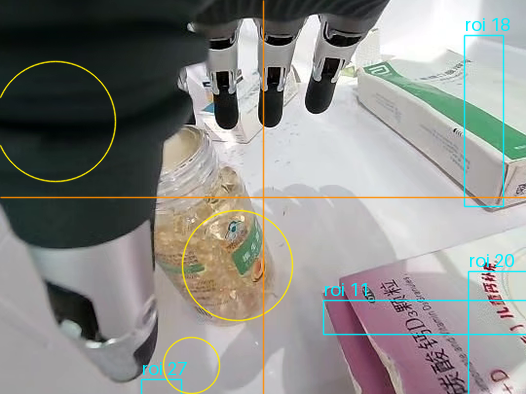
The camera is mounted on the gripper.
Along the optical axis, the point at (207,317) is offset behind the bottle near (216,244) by 3.2 centimeters.
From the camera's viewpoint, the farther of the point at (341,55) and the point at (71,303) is the point at (341,55).
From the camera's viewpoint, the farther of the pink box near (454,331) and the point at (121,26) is the pink box near (454,331).
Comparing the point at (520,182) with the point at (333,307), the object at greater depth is the point at (520,182).
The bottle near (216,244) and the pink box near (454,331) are 9.4 centimeters apart.
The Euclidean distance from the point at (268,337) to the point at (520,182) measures 16.1 centimeters.
